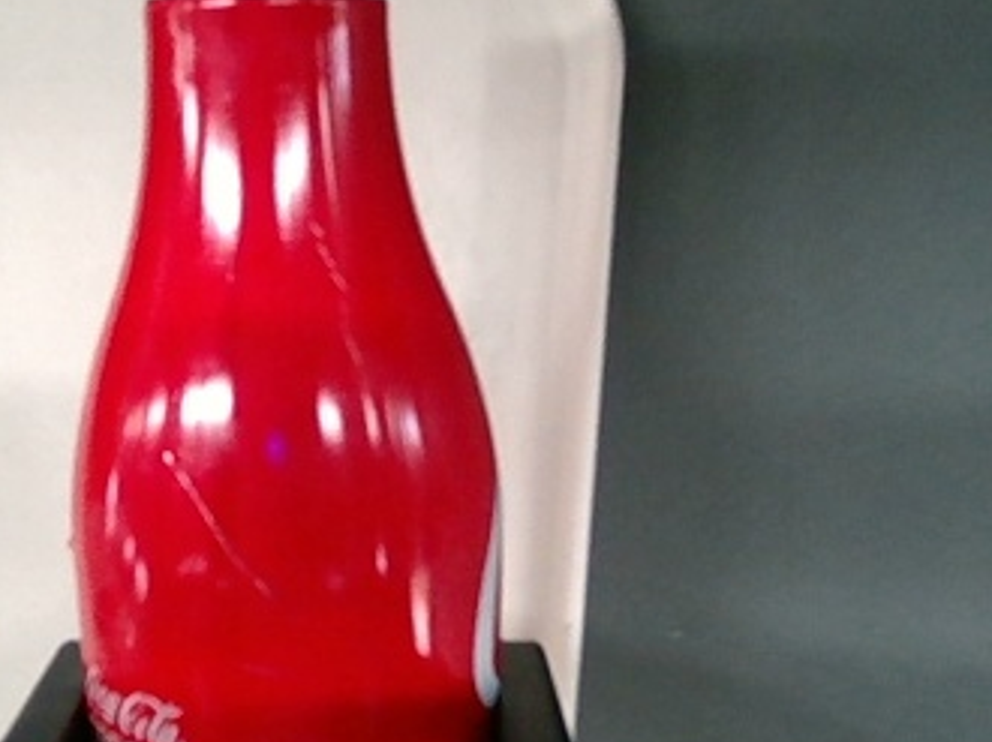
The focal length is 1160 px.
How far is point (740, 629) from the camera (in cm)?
21.9
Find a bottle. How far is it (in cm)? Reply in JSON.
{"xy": [290, 494], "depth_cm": 11.4}
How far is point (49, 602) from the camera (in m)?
0.236
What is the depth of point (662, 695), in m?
0.220
